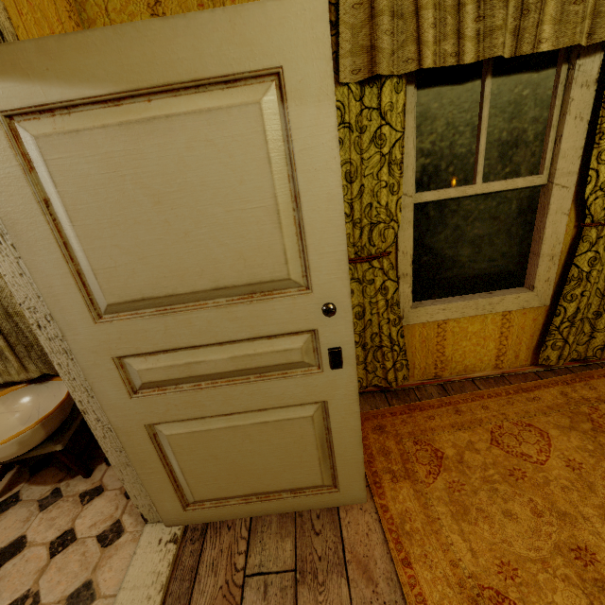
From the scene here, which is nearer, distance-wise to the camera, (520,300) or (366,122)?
(366,122)

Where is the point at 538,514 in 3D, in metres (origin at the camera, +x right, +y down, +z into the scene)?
(1.16, 1.04, 1.49)

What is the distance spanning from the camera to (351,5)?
1.33m

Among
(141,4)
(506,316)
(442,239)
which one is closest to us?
(141,4)

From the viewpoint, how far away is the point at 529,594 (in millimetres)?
1234

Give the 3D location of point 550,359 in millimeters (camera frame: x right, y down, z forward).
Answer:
(1820, 419, 2219)

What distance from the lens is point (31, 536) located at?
68.9 inches

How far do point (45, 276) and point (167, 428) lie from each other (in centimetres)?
80

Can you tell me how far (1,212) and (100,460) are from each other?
6.35 feet

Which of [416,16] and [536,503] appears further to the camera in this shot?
[536,503]

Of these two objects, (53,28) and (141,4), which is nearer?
(53,28)

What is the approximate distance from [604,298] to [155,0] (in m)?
3.11

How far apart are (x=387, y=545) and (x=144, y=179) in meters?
1.88

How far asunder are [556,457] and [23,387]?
3.55 meters

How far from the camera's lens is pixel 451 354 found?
7.56 ft

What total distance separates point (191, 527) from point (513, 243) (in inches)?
105

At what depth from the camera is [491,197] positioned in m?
1.93

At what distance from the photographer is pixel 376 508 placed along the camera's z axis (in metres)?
1.63

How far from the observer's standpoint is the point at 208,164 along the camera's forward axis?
939 mm

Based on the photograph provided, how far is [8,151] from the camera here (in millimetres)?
906

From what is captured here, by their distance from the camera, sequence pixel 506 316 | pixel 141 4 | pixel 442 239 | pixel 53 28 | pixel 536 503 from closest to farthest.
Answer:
pixel 53 28
pixel 141 4
pixel 536 503
pixel 442 239
pixel 506 316

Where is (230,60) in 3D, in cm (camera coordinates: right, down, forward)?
(-20, -67, 83)

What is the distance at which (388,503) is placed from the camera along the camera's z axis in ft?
5.35
